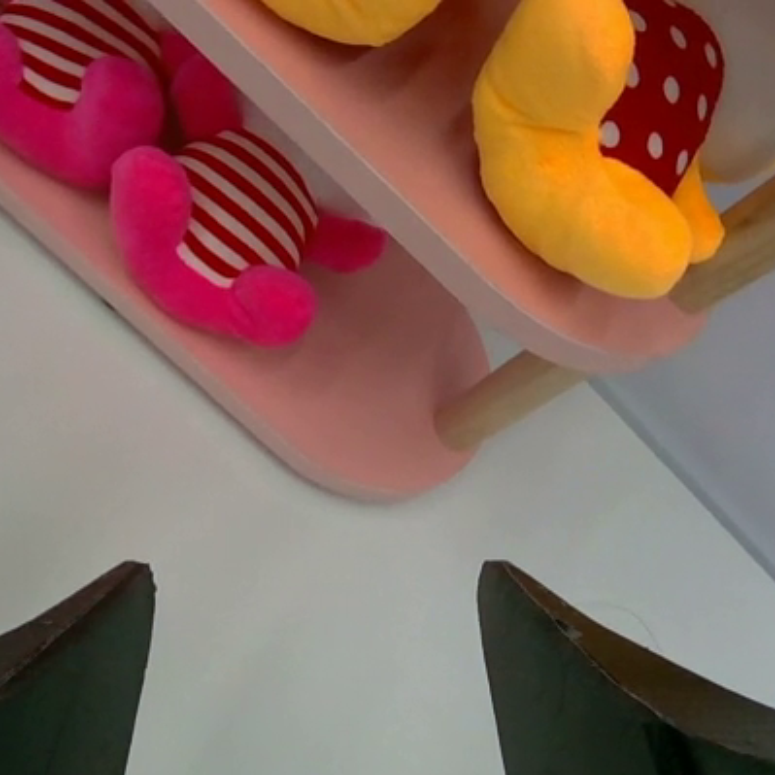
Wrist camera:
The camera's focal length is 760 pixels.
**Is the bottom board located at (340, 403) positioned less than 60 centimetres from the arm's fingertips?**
yes

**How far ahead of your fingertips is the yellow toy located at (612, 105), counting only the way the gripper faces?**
approx. 15.5 centimetres

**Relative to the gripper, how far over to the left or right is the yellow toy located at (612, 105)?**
9.0 centimetres right

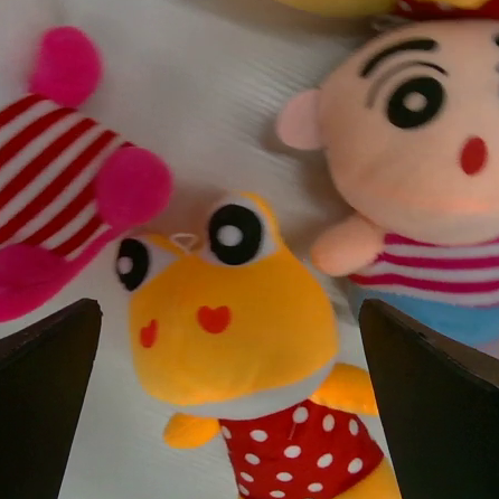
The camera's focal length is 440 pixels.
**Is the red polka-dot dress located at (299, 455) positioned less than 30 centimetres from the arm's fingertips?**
yes

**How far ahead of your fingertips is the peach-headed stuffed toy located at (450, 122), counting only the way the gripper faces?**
approx. 6.6 centimetres

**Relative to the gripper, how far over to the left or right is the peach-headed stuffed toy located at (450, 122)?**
8.6 centimetres right

